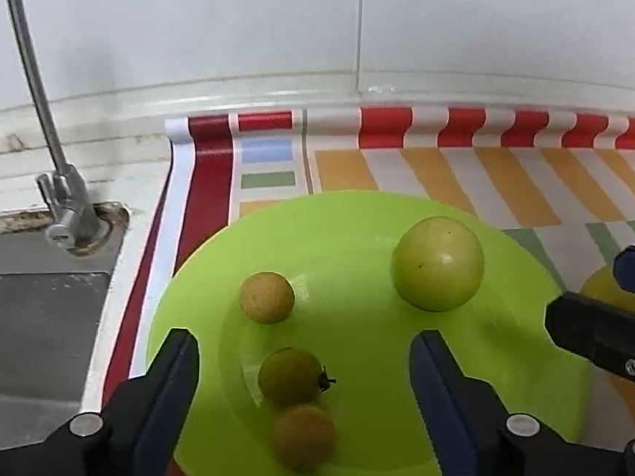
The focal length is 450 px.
Prompt: If your gaze crosses the photo side to side and lands on the tiny brownish fruit @ (266, 293) later than the green tomato @ (437, 263), which edge is it heading toward, left or right?
Response: Left.

Prompt: In a left-right flipped copy of this picture, which side would the tiny brownish fruit @ (266, 293) be on relative to the green tomato @ (437, 263), left or right?
Response: Right.

